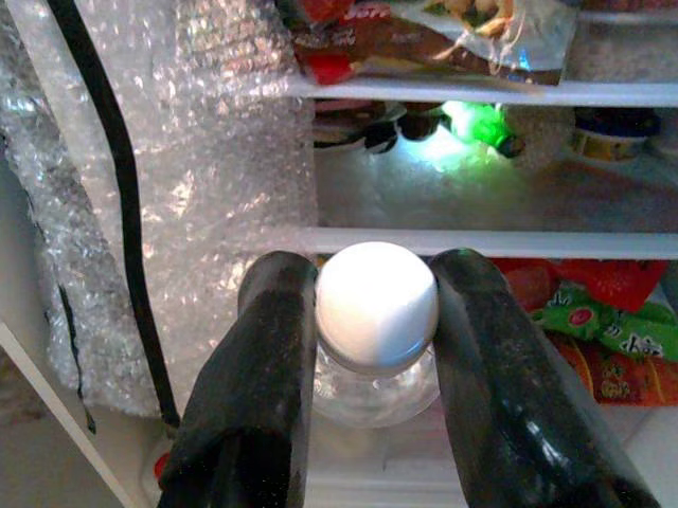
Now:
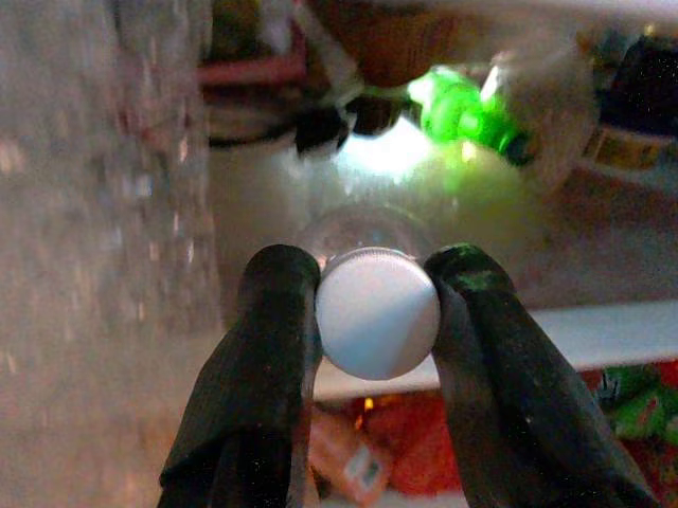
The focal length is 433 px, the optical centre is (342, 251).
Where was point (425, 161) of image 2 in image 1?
[450, 155]
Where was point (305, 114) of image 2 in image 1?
[370, 127]
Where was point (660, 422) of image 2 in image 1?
[598, 330]
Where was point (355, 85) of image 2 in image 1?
[401, 109]
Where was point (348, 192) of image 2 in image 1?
[394, 172]
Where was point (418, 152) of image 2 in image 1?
[448, 149]
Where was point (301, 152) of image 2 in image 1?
[368, 150]
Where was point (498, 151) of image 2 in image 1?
[496, 148]
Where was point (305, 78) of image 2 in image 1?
[371, 106]
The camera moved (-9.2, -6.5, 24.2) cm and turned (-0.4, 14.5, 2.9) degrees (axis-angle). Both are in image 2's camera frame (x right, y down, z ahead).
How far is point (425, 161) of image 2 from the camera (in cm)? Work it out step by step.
In image 1: (450, 155)
Lens distortion: small
With the camera's turn undone = (450, 155) rotated by (0.4, -14.5, -2.9) degrees = (333, 152)
Parallax in x = 333 - 425 = -92 px
Pixels from centre = 333 - 342 = -9 px
Depth = (focal length * move right - pixels from centre * move ahead) / parallax = (433 * (-9.2) - (-9) * 24.2) / (-92) = (-3983.6 - (-217.8)) / (-92) = -3765.8 / (-92) = 40.9 cm
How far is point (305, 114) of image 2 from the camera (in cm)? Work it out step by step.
In image 1: (370, 127)
Lens distortion: small
With the camera's turn undone = (370, 127) rotated by (0.4, -14.5, -2.9) degrees = (253, 123)
Parallax in x = 253 - 305 = -52 px
Pixels from centre = 253 - 342 = -89 px
Depth = (focal length * move right - pixels from centre * move ahead) / parallax = (433 * (-9.2) - (-89) * 24.2) / (-52) = (-3983.6 - (-2153.8)) / (-52) = -1829.8 / (-52) = 35.2 cm
